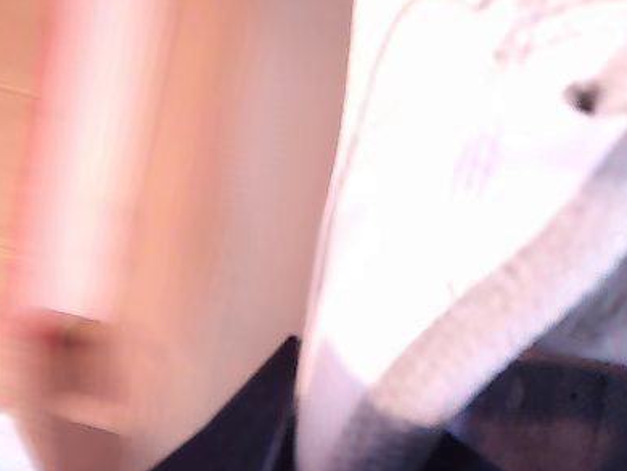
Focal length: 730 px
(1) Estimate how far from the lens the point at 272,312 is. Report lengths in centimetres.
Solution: ~32.6 centimetres
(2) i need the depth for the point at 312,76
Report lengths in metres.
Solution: ~0.310 metres
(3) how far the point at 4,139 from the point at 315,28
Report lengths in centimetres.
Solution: ~35.8 centimetres
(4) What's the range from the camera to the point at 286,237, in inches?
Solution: ~12.6 inches
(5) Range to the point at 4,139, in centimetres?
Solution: ~56.9 centimetres
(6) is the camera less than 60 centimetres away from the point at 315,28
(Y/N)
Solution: Y
